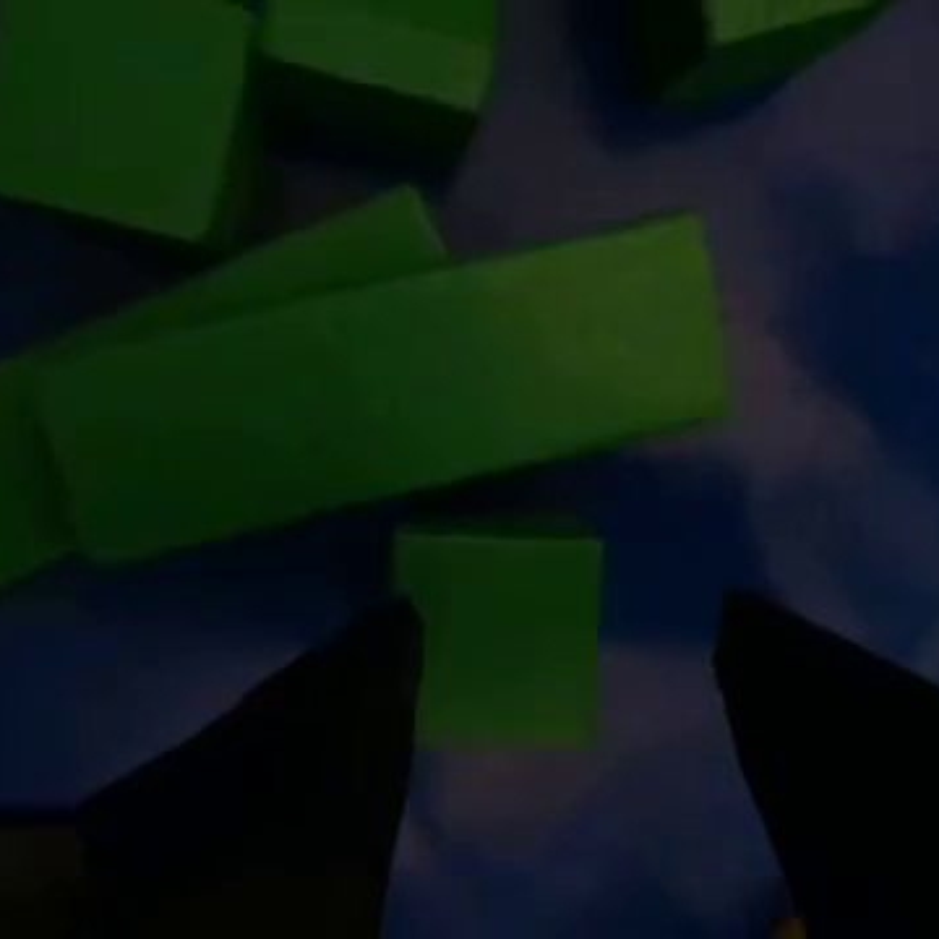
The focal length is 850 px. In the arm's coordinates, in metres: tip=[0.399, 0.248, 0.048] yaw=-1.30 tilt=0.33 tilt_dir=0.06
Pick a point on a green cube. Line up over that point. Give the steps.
Green cube: pixel (502, 577)
Where the gripper would land: (572, 617)
Offset right in the picture: about -0.009 m
Offset up in the picture: about 0.006 m
Picture right, in the arm's axes = (cos(yaw), sin(yaw)) = (cos(-1.30), sin(-1.30)) = (0.267, -0.964)
Picture up, in the arm's axes = (-sin(yaw), cos(yaw)) = (0.964, 0.267)
Move = offset right * picture right + offset up * picture up = -0.009 * (0.267, -0.964) + 0.006 * (0.964, 0.267) = (0.003, 0.010) m
Goal = tip + move = (0.399, 0.248) + (0.003, 0.010) = (0.402, 0.258) m
Length of the move = sqrt(0.003^2 + 0.010^2) = 0.010 m
Lined up already (within 0.02 m)? 0.010 < 0.02, so yes
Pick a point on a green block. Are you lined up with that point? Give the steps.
Green block: pixel (502, 363)
Where the gripper would land: (572, 617)
Offset right in the picture: about -0.009 m
Offset up in the picture: about 0.034 m
Picture right, in the arm's axes = (cos(yaw), sin(yaw)) = (cos(-1.30), sin(-1.30)) = (0.267, -0.964)
Picture up, in the arm's axes = (-sin(yaw), cos(yaw)) = (0.964, 0.267)
Move = offset right * picture right + offset up * picture up = -0.009 * (0.267, -0.964) + 0.034 * (0.964, 0.267) = (0.030, 0.018) m
Goal = tip + move = (0.399, 0.248) + (0.030, 0.018) = (0.429, 0.266) m
Length of the move = sqrt(0.030^2 + 0.018^2) = 0.035 m
Lined up (within 0.02 m)? 0.035 >= 0.02, so no
